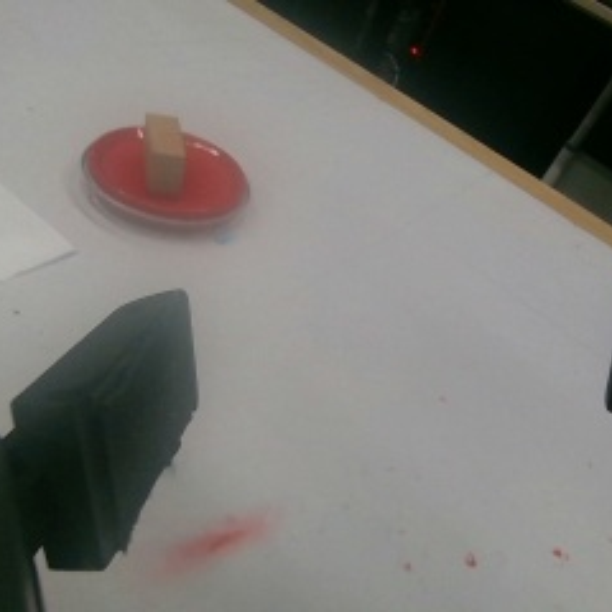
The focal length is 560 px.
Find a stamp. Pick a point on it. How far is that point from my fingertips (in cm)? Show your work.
Where the fingertips would meet: at (402, 338), depth ~ 11.2 cm
Stamp: at (164, 151), depth ~ 24.2 cm
Forward = object depth - fingertip depth = 24.2 - 11.2 = 13.0 cm
Right of the fingertips ~ -9.4 cm
Down from the fingertips ~ -7.4 cm
Straight-line distance = sqrt(forward**2 + right**2 + down**2) = sqrt(13.0**2 + (-9.4)**2 + (-7.4)**2) = 17.7 cm
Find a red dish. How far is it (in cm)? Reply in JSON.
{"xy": [218, 179], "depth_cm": 28.3}
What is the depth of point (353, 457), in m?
0.207
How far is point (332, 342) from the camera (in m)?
0.248
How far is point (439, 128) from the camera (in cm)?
54.4
